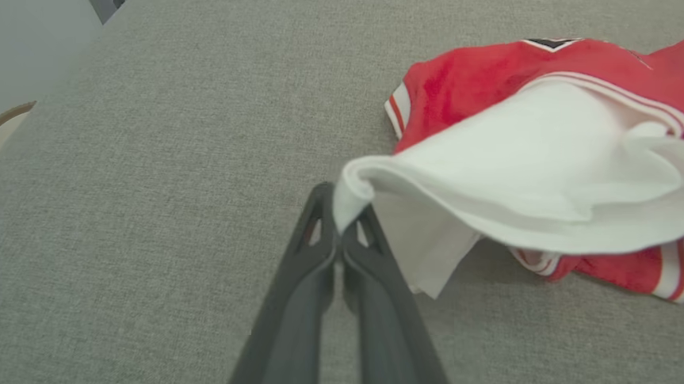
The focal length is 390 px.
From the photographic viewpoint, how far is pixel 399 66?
0.863 ft

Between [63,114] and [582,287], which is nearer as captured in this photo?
[582,287]

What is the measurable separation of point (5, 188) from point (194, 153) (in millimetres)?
122

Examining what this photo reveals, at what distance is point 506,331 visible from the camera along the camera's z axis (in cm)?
17.7

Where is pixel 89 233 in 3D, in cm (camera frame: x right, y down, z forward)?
(-13.7, 2.2, 20.2)

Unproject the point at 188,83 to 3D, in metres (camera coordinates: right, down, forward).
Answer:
(-0.107, -0.076, 0.261)

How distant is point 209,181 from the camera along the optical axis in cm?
21.6

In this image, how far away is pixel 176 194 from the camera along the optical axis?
0.213 meters

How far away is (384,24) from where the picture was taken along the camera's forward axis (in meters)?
0.293

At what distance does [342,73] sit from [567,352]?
20.2 cm

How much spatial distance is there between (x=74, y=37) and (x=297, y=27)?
61.6 cm

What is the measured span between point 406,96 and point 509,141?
4.39 inches

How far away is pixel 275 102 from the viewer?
0.248 metres

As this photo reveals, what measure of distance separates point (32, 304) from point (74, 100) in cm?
15.4

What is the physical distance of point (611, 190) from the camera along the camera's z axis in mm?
109

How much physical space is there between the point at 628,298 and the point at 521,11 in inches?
8.93

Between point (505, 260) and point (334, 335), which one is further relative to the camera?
point (505, 260)

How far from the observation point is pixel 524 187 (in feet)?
0.350

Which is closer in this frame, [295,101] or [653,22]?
[295,101]

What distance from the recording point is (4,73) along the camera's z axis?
536mm

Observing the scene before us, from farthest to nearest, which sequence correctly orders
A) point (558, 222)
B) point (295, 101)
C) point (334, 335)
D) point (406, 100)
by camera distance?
point (295, 101)
point (406, 100)
point (334, 335)
point (558, 222)

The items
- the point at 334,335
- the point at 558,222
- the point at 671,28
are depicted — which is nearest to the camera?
the point at 558,222

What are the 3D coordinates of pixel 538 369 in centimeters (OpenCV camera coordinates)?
(8.5, 7.7, 17.0)
